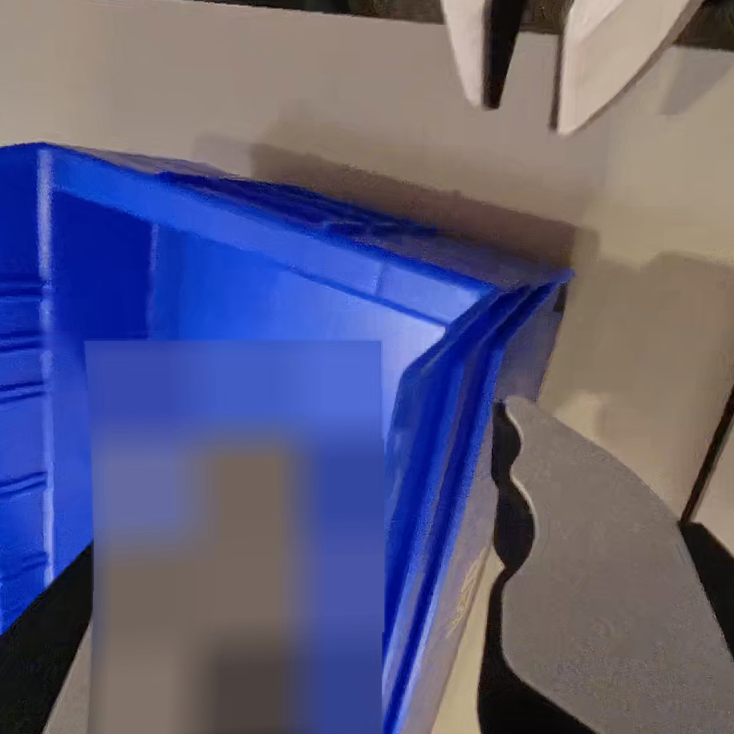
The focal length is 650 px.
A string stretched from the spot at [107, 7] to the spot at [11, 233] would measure 7.0 in.
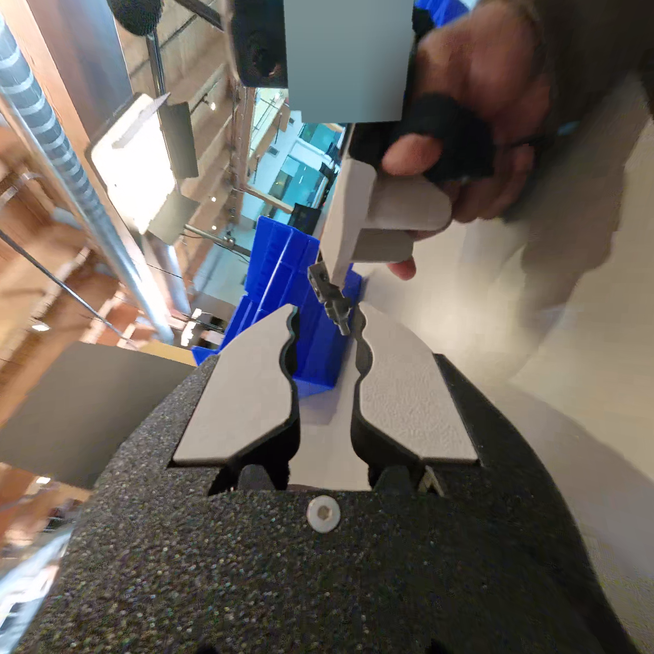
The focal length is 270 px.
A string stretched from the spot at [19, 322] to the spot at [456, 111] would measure 159.5 in.
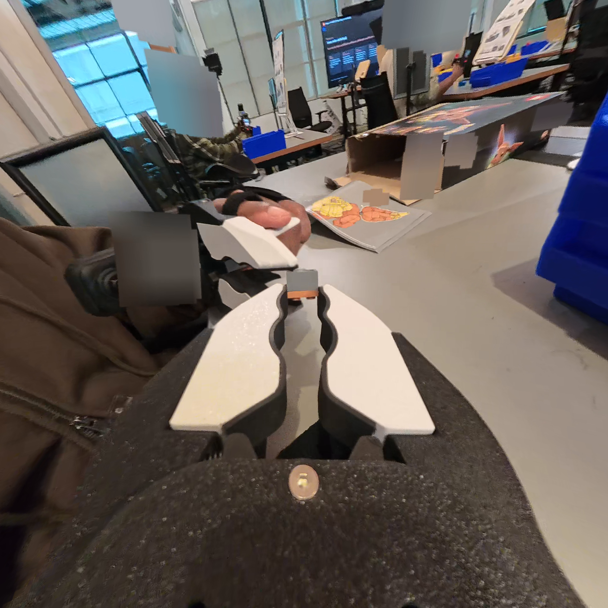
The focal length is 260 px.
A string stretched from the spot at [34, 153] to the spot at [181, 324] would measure 25.8 in.
